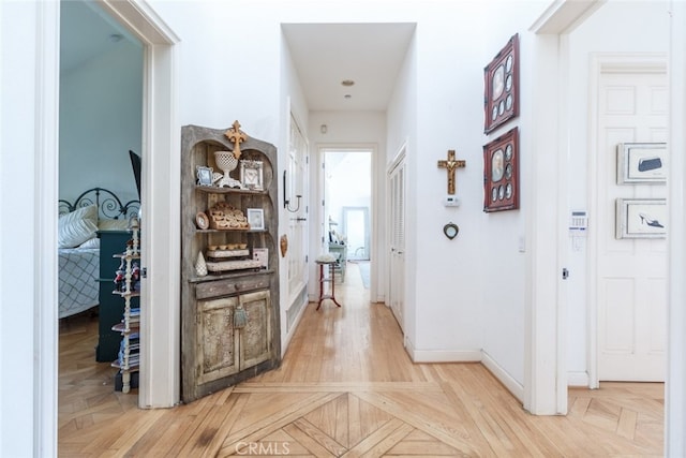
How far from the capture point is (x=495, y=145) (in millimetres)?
2600

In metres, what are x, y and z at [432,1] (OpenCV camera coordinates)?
(0.79, -2.02, 2.91)

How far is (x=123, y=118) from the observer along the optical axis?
4.57 metres

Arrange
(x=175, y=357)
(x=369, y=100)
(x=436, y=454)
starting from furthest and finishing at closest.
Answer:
(x=369, y=100)
(x=175, y=357)
(x=436, y=454)

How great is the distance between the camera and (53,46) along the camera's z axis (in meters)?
1.20

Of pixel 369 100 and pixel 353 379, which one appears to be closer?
pixel 353 379

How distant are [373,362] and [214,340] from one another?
4.49 feet

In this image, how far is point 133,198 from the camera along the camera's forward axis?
476 cm

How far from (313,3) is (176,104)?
1648 millimetres

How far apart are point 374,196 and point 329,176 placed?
6061 mm

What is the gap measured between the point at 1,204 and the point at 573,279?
3.12m

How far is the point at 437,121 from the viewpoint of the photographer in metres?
2.89

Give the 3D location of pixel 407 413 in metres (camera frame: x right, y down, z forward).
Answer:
(0.41, 1.17, 2.08)

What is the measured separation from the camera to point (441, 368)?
277 centimetres

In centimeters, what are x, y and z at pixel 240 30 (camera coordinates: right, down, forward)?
(-89, -172, 284)

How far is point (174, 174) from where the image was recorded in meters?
2.18

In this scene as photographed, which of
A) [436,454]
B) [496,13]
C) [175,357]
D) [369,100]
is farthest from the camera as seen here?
[369,100]

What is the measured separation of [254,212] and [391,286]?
105 inches

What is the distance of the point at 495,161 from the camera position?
261cm

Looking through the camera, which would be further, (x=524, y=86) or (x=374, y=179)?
(x=374, y=179)

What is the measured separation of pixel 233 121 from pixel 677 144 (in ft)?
9.01

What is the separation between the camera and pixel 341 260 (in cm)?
742

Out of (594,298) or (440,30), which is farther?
(440,30)
